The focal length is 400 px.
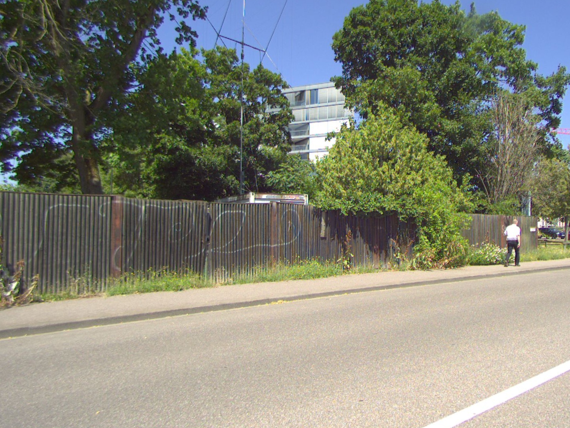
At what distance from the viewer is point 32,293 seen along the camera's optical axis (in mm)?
8070

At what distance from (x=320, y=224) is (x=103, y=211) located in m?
5.85

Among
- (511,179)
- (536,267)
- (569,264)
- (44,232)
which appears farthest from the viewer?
(511,179)

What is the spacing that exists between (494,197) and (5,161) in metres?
22.3

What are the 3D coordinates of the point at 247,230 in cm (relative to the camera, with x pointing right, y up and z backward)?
(-97, -41, -1072)

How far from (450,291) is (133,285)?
7.11 meters

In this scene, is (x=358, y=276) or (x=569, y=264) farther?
(x=569, y=264)

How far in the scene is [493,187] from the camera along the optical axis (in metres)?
19.5

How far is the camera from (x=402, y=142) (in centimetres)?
1727

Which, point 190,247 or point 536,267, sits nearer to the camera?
point 190,247

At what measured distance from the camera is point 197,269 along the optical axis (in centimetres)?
1007

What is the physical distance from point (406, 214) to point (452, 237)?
177 centimetres

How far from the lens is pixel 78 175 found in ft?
56.6

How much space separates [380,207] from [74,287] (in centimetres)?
881

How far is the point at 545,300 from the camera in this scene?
7632 millimetres

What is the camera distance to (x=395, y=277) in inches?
421

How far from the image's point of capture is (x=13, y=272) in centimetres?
794

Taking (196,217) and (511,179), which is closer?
(196,217)

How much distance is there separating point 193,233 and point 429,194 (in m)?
9.29

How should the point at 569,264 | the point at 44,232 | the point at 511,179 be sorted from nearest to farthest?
1. the point at 44,232
2. the point at 569,264
3. the point at 511,179

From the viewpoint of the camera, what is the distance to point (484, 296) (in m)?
8.12

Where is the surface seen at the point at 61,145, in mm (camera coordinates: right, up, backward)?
(-10288, 3053, -19480)

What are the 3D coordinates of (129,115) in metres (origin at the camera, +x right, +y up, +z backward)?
(-5.93, 3.64, -15.97)
